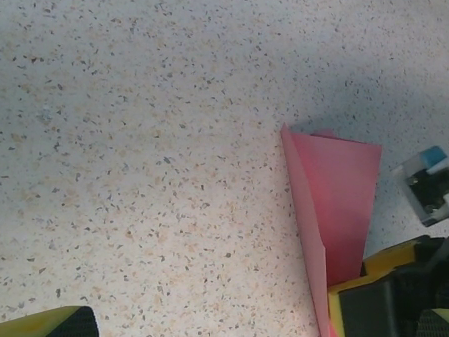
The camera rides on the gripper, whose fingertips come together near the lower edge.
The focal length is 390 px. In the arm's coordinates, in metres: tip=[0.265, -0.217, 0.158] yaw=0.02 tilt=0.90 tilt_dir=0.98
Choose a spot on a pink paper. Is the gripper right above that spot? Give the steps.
Pink paper: pixel (332, 170)
Going straight down, the gripper lands at: (98, 296)
Error right in the image ≈ 0.158 m
Error up in the image ≈ 0.090 m
Image right, in the arm's axes = (cos(yaw), sin(yaw)) = (cos(0.02), sin(0.02)) = (1.000, 0.020)
Image up, in the arm's axes = (-sin(yaw), cos(yaw)) = (-0.020, 1.000)
Move = error right × image right + error up × image up = 0.158 × (1.000, 0.020) + 0.090 × (-0.020, 1.000) = (0.156, 0.093) m
Target = tip + move = (0.265, -0.217) + (0.156, 0.093) = (0.421, -0.124) m
Length of the move = √(0.156² + 0.093²) = 0.182 m
Lined up (within 0.02 m)? 0.182 ≥ 0.02, so no
